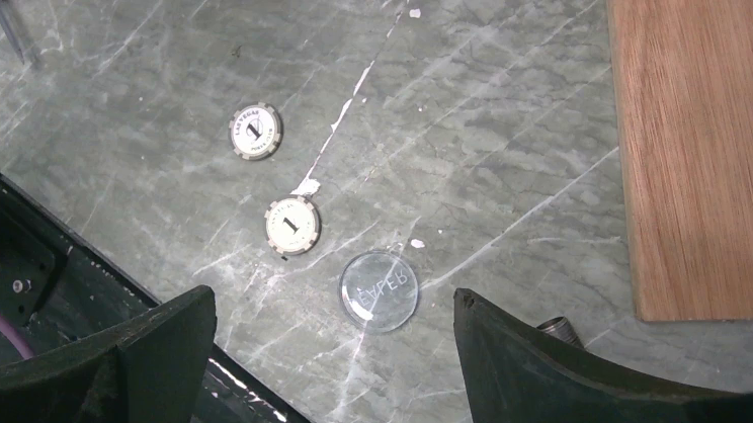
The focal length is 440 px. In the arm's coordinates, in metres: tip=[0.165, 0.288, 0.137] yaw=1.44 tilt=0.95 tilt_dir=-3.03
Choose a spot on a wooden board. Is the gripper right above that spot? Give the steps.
Wooden board: pixel (691, 152)
Where the gripper would land: (406, 279)
Offset right in the image ≈ 0.147 m
Offset up in the image ≈ 0.066 m
Image right, in the arm's axes = (cos(yaw), sin(yaw)) = (cos(1.44), sin(1.44)) = (0.130, 0.991)
Image up, in the arm's axes = (-sin(yaw), cos(yaw)) = (-0.991, 0.130)
Move = offset right * image right + offset up * image up = 0.147 * (0.130, 0.991) + 0.066 * (-0.991, 0.130) = (-0.046, 0.154) m
Goal = tip + move = (0.165, 0.288) + (-0.046, 0.154) = (0.119, 0.442) m
Length of the move = sqrt((-0.046)^2 + 0.154^2) = 0.161 m
Lined up (within 0.02 m)? 0.161 >= 0.02, so no
